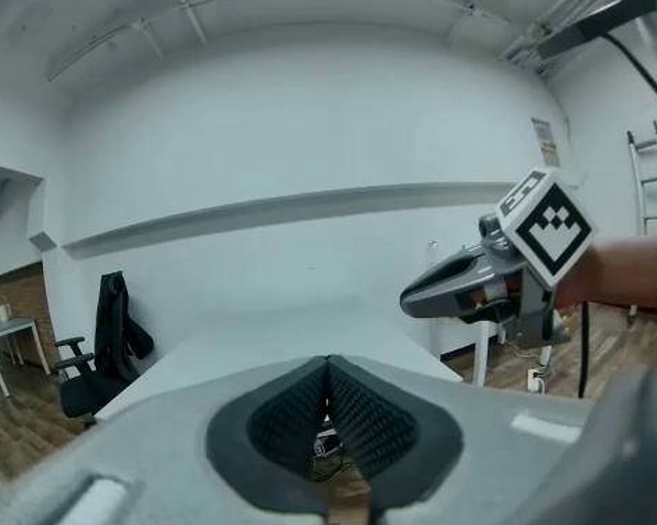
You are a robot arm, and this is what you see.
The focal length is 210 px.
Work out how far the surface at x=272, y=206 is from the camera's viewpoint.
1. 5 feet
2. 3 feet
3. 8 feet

1.

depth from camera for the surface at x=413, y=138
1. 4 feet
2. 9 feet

1.

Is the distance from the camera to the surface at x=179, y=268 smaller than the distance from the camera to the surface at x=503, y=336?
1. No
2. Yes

2.

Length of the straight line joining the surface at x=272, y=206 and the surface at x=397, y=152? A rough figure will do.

3 feet

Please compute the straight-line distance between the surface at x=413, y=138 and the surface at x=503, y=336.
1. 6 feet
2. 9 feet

1.

